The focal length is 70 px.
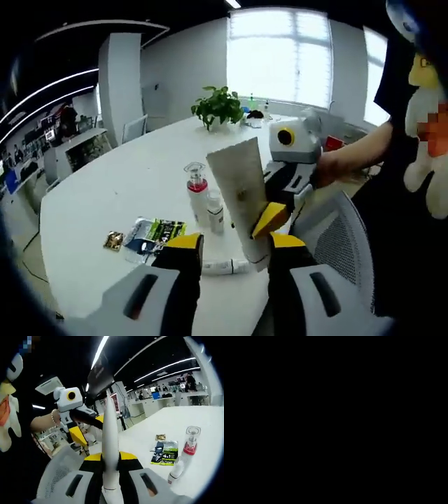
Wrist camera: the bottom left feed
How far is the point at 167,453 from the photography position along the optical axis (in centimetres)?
22.8

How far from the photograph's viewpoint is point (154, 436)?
40.5 centimetres

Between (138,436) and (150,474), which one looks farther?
(138,436)

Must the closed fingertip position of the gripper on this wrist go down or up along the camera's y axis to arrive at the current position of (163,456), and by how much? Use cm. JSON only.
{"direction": "down", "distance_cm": 9.7}

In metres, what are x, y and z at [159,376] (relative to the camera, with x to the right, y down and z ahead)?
(3.742, -3.393, 4.076)

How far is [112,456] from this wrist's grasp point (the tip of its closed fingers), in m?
0.050

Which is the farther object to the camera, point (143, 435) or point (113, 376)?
point (113, 376)

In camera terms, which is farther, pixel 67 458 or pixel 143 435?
pixel 143 435

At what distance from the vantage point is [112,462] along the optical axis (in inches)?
3.12

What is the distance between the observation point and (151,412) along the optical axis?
2604 mm

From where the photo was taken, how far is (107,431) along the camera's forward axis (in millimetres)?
89

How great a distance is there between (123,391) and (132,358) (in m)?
2.635

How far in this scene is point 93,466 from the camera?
0.069 meters

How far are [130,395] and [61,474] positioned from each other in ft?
19.675

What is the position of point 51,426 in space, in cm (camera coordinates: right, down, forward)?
(-23.4, 2.3, 22.2)

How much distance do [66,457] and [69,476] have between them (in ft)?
0.925

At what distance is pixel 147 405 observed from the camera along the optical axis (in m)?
2.718

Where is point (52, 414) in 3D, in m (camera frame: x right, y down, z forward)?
(-0.212, -0.019, 0.209)

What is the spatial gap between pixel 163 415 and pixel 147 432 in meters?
0.392

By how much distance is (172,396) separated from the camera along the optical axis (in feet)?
5.611

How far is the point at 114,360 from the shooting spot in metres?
2.301

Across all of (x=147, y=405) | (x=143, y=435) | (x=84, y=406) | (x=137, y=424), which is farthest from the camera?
(x=147, y=405)

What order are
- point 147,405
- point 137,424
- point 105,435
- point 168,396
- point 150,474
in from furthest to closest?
1. point 147,405
2. point 168,396
3. point 137,424
4. point 105,435
5. point 150,474

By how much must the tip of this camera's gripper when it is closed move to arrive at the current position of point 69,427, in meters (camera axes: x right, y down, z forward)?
(-0.102, -0.040, 0.013)

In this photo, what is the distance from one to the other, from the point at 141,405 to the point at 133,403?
0.595m

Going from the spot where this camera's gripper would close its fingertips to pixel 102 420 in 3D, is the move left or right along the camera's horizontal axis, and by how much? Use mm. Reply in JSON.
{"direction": "left", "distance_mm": 32}

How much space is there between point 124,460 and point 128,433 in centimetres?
52.7
